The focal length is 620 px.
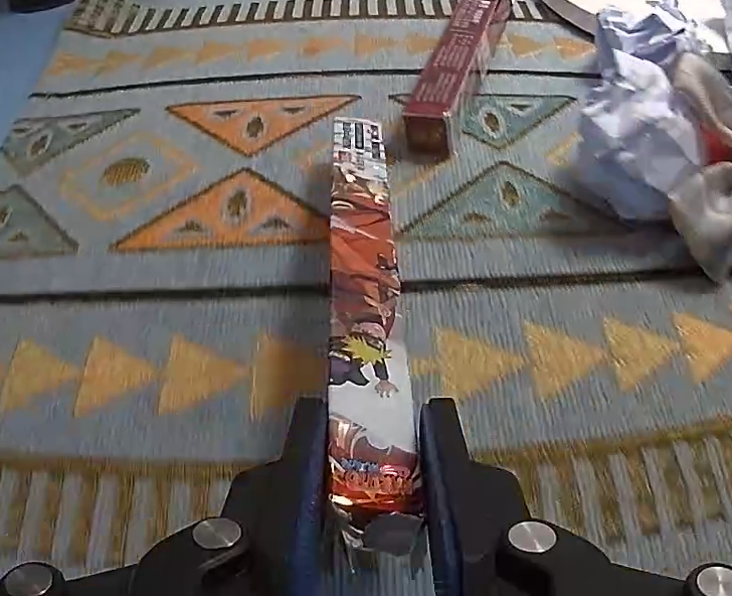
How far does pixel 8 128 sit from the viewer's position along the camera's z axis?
0.254 metres

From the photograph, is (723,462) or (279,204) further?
(279,204)

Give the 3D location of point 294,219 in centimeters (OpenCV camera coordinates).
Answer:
(-2.5, -2.7, 21.2)

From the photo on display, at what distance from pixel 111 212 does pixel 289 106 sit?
0.091 meters

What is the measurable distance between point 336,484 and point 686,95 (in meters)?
0.181

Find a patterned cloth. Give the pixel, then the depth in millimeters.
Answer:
[178, 291], 192 millimeters

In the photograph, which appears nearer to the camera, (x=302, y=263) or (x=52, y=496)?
(x=52, y=496)

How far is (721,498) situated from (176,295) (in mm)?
175

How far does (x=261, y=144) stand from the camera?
240 millimetres

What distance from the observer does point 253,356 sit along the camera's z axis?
17.8cm

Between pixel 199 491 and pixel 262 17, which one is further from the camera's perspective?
pixel 262 17

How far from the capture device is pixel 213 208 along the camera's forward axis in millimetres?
216

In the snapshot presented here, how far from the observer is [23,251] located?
0.203m

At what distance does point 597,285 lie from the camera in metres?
0.194

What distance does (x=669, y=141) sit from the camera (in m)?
0.188

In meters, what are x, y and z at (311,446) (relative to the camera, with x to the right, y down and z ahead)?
(-0.009, 0.025, 0.101)

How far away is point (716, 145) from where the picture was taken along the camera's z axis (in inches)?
7.53

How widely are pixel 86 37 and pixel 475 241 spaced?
0.246m
